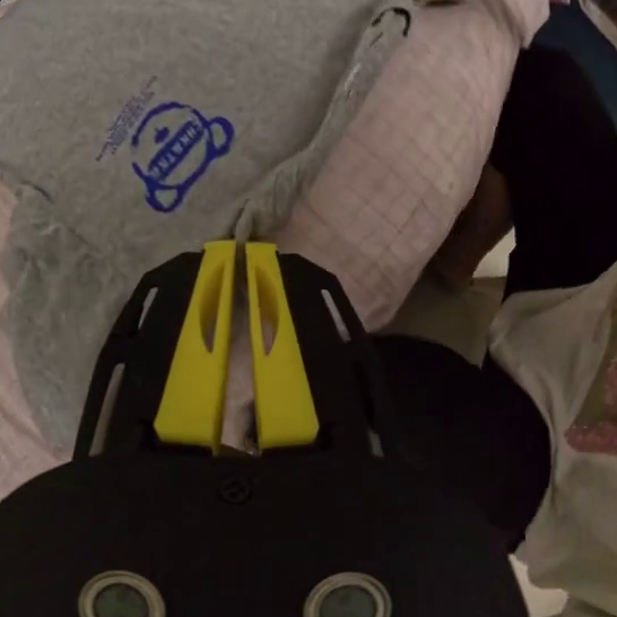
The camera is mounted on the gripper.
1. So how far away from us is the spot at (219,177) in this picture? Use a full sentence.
The depth of the spot at (219,177) is 0.252 m.
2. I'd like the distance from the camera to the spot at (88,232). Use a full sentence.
The estimated depth of the spot at (88,232) from the camera is 0.238 m.
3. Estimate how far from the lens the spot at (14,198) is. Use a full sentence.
The distance from the camera to the spot at (14,198) is 0.223 m.
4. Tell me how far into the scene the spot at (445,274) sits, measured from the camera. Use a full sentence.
The depth of the spot at (445,274) is 0.883 m.
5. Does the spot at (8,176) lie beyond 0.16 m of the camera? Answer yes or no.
Yes
